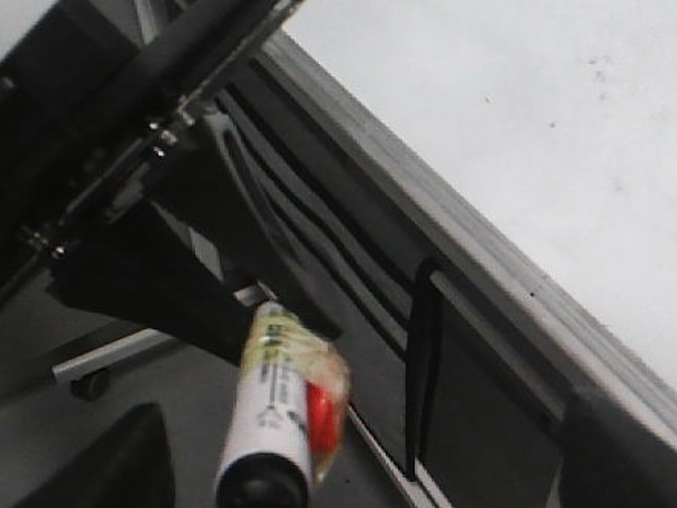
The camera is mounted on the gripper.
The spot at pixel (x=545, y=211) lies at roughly 13.1 inches from the camera.
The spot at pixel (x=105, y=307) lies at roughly 8.0 inches from the camera.
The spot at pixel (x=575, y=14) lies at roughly 13.7 inches from the camera.
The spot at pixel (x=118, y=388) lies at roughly 52.3 inches from the camera.
